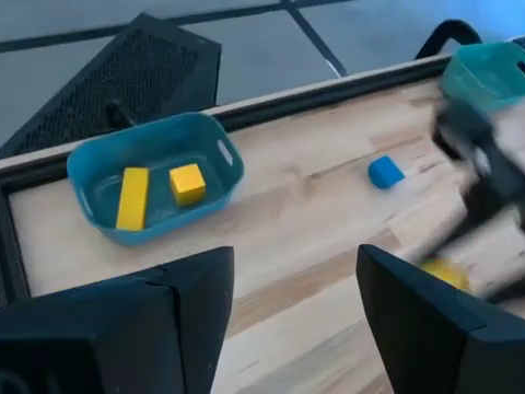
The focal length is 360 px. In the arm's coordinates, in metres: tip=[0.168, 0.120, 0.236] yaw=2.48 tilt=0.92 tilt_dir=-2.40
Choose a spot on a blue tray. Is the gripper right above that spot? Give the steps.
Blue tray: pixel (183, 140)
Spot straight below the gripper: (214, 365)
Offset right in the picture ≈ -0.057 m
Offset up in the picture ≈ 0.231 m
Picture right, in the arm's axes = (cos(yaw), sin(yaw)) = (cos(2.48), sin(2.48)) = (-0.789, 0.614)
Picture up, in the arm's axes = (-sin(yaw), cos(yaw)) = (-0.614, -0.789)
Move = offset right * picture right + offset up * picture up = -0.057 * (-0.789, 0.614) + 0.231 * (-0.614, -0.789) = (-0.097, -0.217) m
New position = tip + move = (0.168, 0.120) + (-0.097, -0.217) = (0.071, -0.097) m
Distance to move = sqrt((-0.097)^2 + (-0.217)^2) = 0.238 m
Lined up (within 0.02 m)? 0.238 >= 0.02, so no
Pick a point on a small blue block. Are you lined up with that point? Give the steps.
Small blue block: pixel (386, 175)
Spot straight below the gripper: (214, 365)
Offset right in the picture ≈ 0.198 m
Offset up in the picture ≈ 0.221 m
Picture right, in the arm's axes = (cos(yaw), sin(yaw)) = (cos(2.48), sin(2.48)) = (-0.789, 0.614)
Picture up, in the arm's axes = (-sin(yaw), cos(yaw)) = (-0.614, -0.789)
Move = offset right * picture right + offset up * picture up = 0.198 * (-0.789, 0.614) + 0.221 * (-0.614, -0.789) = (-0.292, -0.053) m
New position = tip + move = (0.168, 0.120) + (-0.292, -0.053) = (-0.124, 0.067) m
Distance to move = sqrt((-0.292)^2 + (-0.053)^2) = 0.297 m
Lined up (within 0.02 m)? 0.297 >= 0.02, so no
